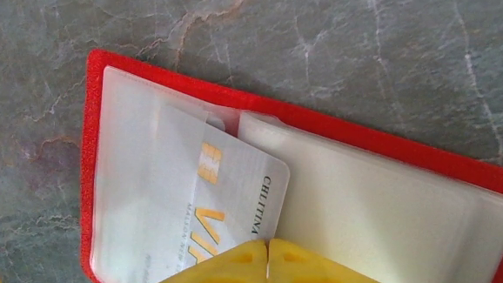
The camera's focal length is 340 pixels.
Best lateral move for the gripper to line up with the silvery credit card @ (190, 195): left.
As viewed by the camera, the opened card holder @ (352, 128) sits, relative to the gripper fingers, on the right.
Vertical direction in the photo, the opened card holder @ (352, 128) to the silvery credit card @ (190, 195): down.
